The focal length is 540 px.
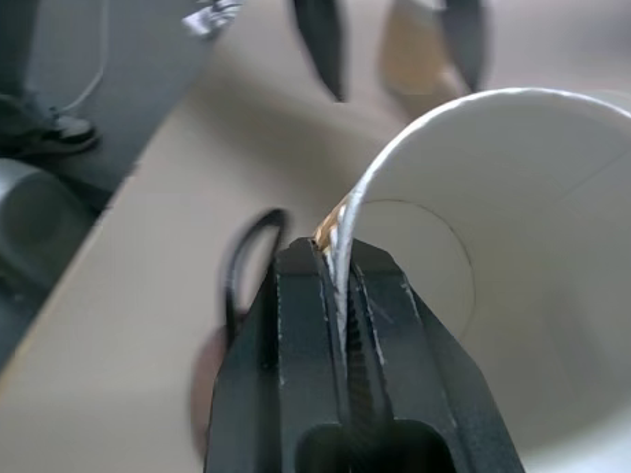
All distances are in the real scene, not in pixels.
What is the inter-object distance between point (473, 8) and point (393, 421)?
23.1 centimetres

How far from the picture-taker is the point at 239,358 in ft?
0.212

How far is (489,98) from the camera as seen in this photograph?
8.0cm

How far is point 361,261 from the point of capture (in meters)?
0.078

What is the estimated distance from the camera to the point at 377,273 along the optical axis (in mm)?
75

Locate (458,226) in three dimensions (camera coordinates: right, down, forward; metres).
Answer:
(0.036, -0.003, 0.142)

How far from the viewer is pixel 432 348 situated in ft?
0.222

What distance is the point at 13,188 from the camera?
1.354 feet

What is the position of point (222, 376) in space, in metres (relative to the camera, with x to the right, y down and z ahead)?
(-0.011, 0.016, 0.063)

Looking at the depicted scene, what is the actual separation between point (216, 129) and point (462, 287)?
262mm

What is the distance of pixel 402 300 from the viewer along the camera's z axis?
0.072 meters

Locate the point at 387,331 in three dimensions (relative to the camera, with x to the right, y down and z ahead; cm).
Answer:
(0.9, 1.1, 6.8)

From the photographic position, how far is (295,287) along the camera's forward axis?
71 millimetres

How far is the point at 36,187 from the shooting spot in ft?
1.426

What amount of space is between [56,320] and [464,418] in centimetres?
27.1

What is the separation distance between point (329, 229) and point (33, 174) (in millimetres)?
423
